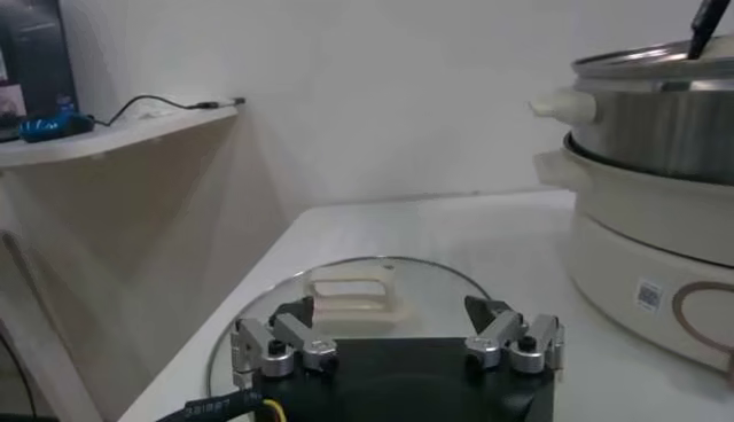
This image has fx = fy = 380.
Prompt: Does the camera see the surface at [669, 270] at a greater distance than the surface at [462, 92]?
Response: no

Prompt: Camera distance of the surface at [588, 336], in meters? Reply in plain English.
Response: Its depth is about 0.321 m.

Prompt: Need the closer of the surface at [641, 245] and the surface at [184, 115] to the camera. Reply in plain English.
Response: The surface at [641, 245], I think.

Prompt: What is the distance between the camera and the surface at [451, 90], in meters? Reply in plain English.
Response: Roughly 0.623 m.

